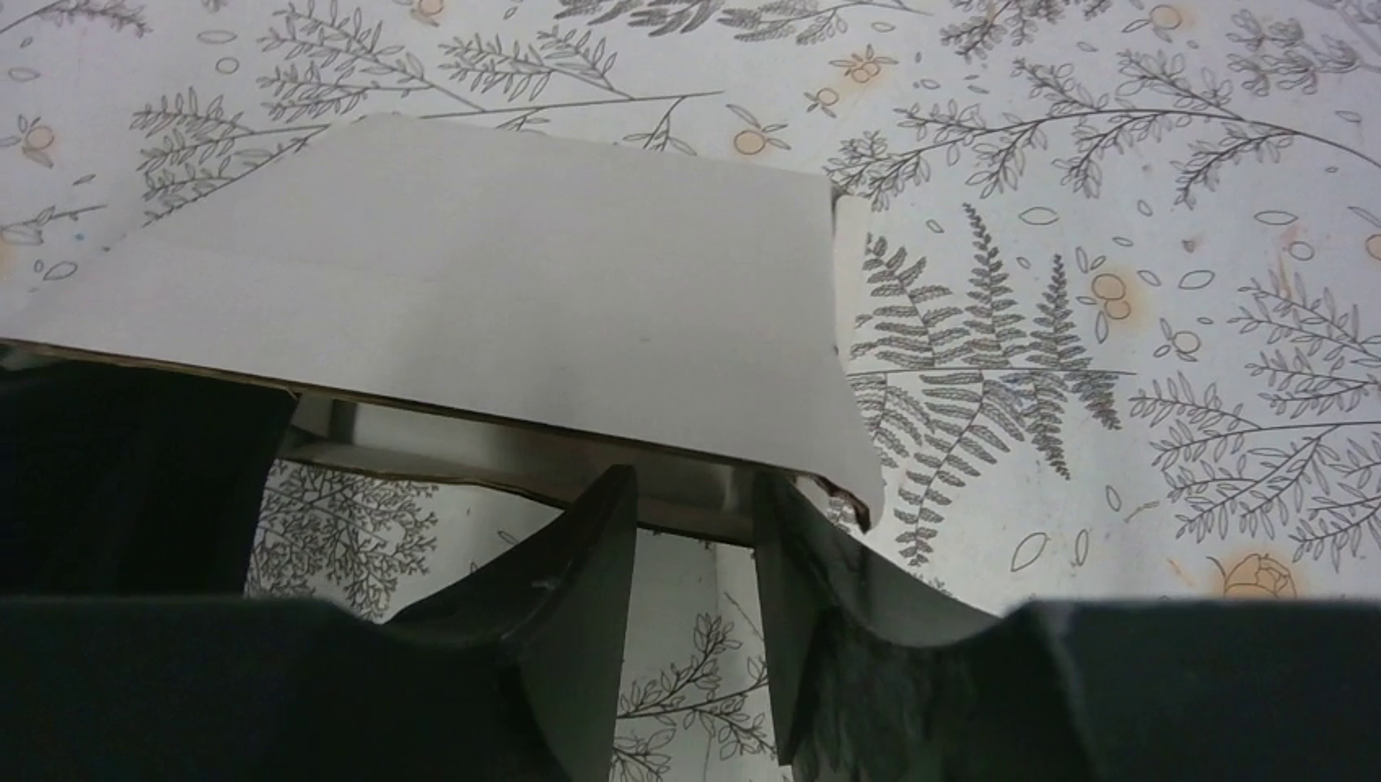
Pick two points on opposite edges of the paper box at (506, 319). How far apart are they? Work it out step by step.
Actual span ~ 11.2 cm
Endpoints: (93, 259), (839, 368)
Span in the image = sqrt((839 - 93)**2 + (368 - 259)**2) = 754 px
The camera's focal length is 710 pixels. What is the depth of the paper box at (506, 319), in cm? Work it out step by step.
Distance from the camera = focal length * actual span / span in the image = 710 * 11.2 / 754 = 10.5 cm
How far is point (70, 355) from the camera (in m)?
0.09
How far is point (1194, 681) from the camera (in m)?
0.03
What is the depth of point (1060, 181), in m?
0.20
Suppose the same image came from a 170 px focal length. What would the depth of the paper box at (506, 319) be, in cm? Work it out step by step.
Distance from the camera = focal length * actual span / span in the image = 170 * 11.2 / 754 = 2.5 cm
